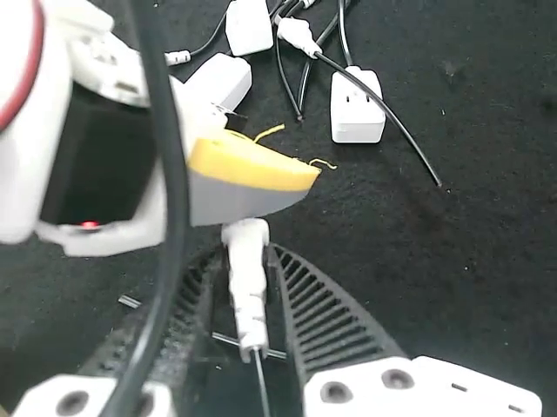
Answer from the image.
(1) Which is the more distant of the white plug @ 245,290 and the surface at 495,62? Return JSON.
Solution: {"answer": "surface at 495,62"}
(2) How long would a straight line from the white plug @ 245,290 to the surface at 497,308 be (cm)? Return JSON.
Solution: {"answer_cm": 14.1}
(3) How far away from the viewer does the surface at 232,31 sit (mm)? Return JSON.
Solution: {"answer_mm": 265}
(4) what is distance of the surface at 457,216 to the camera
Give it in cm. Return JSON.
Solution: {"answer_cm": 21.7}
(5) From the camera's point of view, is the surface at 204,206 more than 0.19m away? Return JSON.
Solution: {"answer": false}
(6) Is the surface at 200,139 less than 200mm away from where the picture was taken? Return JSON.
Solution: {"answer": true}
